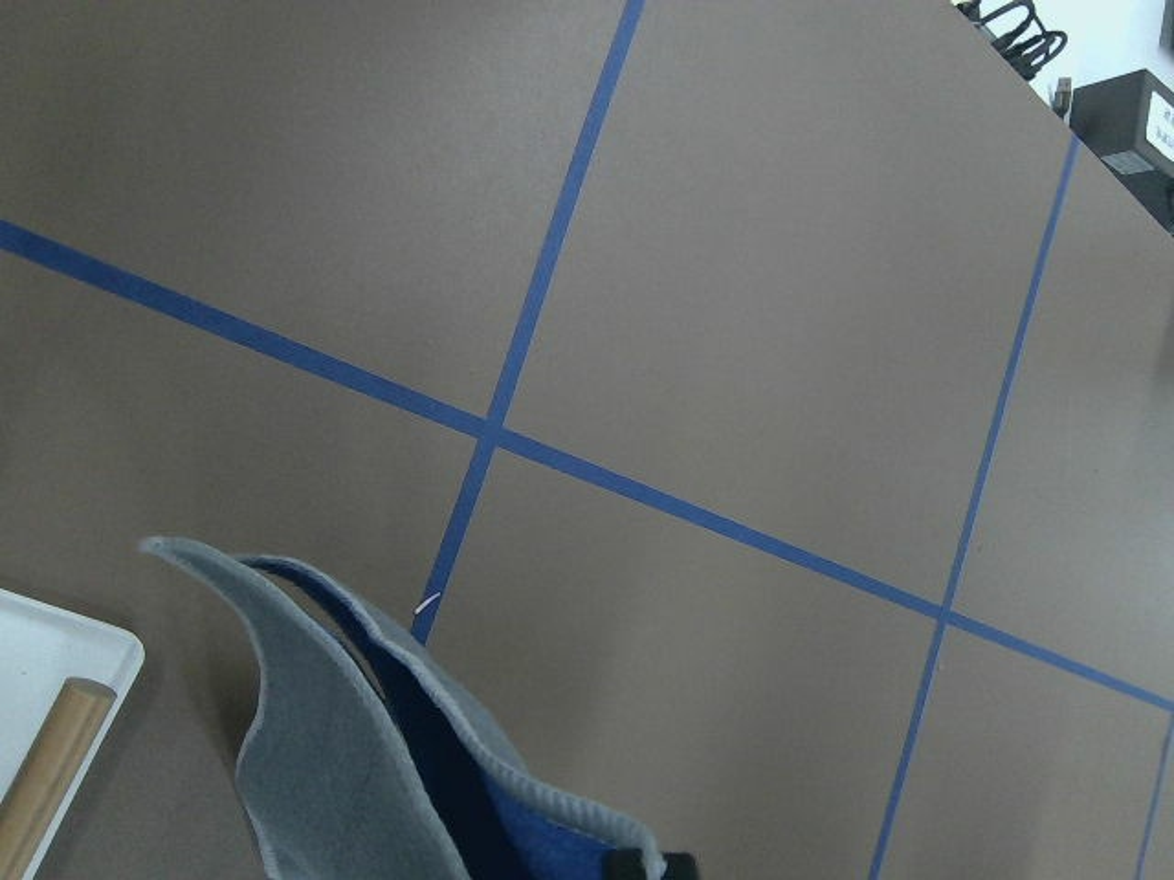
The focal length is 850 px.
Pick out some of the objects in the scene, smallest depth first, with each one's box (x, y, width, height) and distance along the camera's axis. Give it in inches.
1. gray cloth pouch: [143, 537, 523, 343]; 9.7 in
2. white tray: [0, 588, 145, 292]; 13.0 in
3. black box: [1069, 70, 105, 159]; 31.9 in

